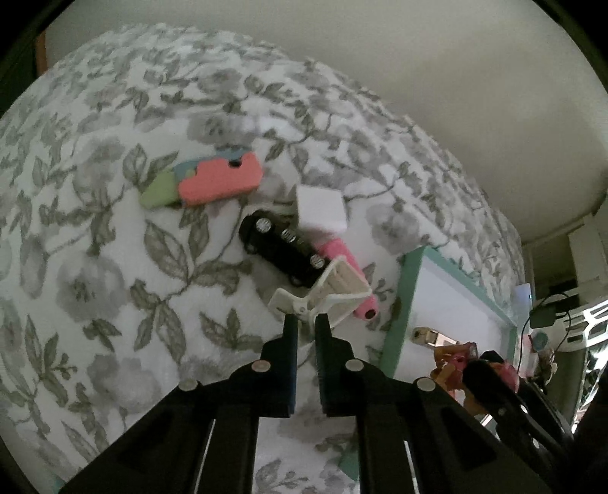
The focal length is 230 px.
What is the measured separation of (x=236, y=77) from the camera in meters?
0.233

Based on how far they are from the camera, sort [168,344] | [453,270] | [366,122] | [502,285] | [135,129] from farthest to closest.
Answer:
[502,285] > [366,122] > [453,270] > [135,129] > [168,344]

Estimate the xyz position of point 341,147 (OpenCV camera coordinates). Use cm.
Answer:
(4.4, -13.0, 24.3)

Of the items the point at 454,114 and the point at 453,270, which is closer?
the point at 453,270

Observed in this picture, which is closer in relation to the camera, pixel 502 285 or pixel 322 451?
pixel 322 451

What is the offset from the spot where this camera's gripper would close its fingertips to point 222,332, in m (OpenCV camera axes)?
(-0.057, 0.016, 0.024)

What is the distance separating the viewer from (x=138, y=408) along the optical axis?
11.2 centimetres

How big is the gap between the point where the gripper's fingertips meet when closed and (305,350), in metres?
0.054

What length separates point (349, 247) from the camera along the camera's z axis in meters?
0.213

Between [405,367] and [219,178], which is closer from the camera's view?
[219,178]

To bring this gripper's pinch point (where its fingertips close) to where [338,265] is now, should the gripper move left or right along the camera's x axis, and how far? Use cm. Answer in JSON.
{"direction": "right", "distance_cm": 2.3}

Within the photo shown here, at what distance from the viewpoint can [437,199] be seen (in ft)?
0.955

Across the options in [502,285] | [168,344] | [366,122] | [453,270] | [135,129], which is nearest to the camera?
[168,344]

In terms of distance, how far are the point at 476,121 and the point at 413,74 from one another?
0.165m

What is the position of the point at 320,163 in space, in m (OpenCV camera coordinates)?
(0.017, -0.097, 0.219)

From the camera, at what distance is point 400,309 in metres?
0.197

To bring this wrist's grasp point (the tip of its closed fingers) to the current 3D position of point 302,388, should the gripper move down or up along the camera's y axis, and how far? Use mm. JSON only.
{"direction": "down", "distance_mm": 64}

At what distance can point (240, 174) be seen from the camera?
173 mm

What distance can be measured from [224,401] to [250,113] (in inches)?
10.41

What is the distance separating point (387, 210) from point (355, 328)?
0.421 ft

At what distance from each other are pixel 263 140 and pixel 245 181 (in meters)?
0.067

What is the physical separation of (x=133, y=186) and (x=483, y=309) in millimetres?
446

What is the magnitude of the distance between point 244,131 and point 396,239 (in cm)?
19.6

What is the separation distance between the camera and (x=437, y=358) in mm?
152

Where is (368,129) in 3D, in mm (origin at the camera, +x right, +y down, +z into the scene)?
(92, -185, 283)

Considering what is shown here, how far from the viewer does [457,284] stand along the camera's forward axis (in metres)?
0.242

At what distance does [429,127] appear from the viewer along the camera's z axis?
385 millimetres
